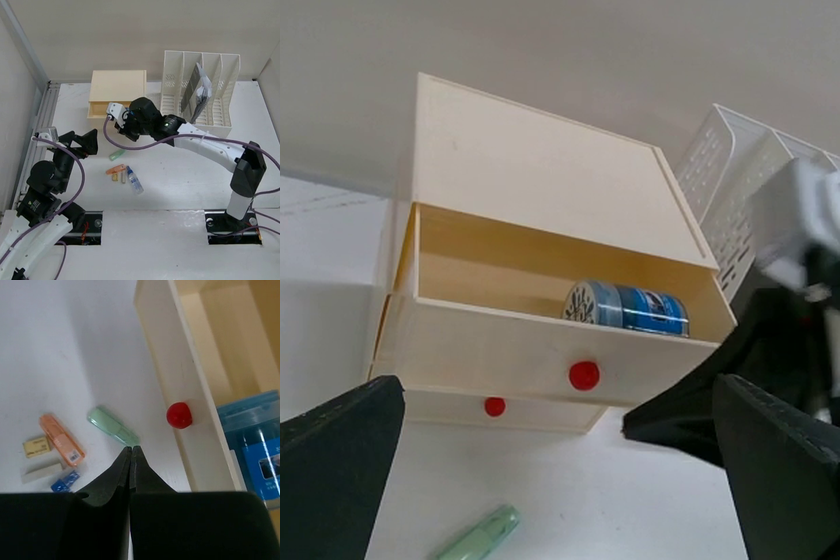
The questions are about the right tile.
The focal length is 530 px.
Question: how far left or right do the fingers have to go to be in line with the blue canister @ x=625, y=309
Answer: 3.9 centimeters to the right

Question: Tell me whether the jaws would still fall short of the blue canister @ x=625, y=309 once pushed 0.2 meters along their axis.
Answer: No

